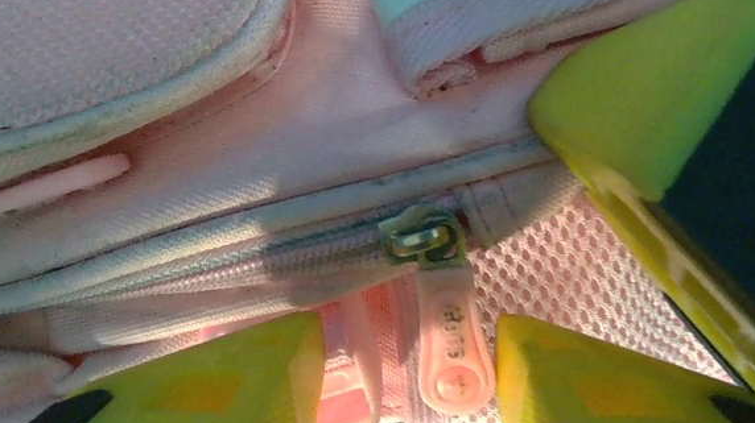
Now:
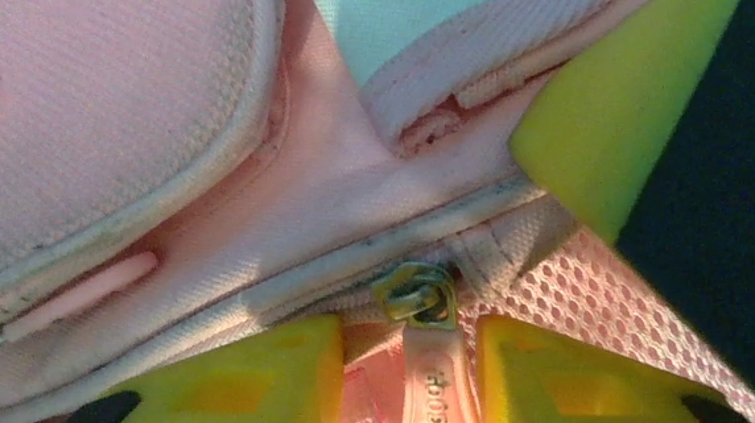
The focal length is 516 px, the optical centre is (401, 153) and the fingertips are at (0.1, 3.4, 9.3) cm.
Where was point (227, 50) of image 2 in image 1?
out of view
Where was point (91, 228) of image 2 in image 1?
[74, 117]
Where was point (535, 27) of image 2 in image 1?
out of view
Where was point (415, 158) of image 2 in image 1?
[428, 102]
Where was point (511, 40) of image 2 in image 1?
[548, 4]
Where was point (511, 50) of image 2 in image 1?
[546, 14]
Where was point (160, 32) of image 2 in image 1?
out of view
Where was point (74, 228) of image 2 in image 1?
[51, 114]
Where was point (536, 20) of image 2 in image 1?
out of view
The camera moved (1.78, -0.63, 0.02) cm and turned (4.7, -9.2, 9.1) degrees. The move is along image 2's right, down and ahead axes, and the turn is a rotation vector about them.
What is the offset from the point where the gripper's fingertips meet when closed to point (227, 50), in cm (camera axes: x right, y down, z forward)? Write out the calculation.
In image 1: out of view, so can't triangulate
Estimated depth ~ 9.9 cm
Right of the camera = (x - centre x) * depth / focal length = (227 - 401) * 9.9 / 516 = -3.3 cm
Down from the camera = (y - centre y) * depth / focal length = (50 - 153) * 9.9 / 516 = -2.0 cm
Offset = (right, down, depth) - fingertips = (-3.3, -2.0, 9.9) - (0.1, 3.4, 9.3) = (-3.4, -5.4, 0.6) cm
Would closing now pinch that exact spot? no
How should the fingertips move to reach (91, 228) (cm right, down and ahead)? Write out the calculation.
In image 1: (74, 117)
Lens distortion: small
Without the rotation = (74, 117) rotated by (-4.7, 9.2, -9.1) degrees = (181, 202)
Shift in x = 181 - 91 = 90 px
Pixels from centre = 181 - 401 = -220 px
Depth = (focal length * move right - pixels from centre * move ahead) / shift = (516 * 1.78 - (-220) * 0.02) / 90 = (918.48 - (-4.4)) / 90 = 922.88 / 90 = 10.3 cm
Right of the camera = (x - centre x) * depth / focal length = (91 - 401) * 10.3 / 516 = -6.2 cm
Down from the camera = (y - centre y) * depth / focal length = (228 - 153) * 10.3 / 516 = 1.5 cm
Offset = (right, down, depth) - fingertips = (-6.2, 1.5, 10.3) - (0.1, 3.4, 9.3) = (-6.3, -1.9, 1.0) cm
Would closing now pinch that exact spot? no
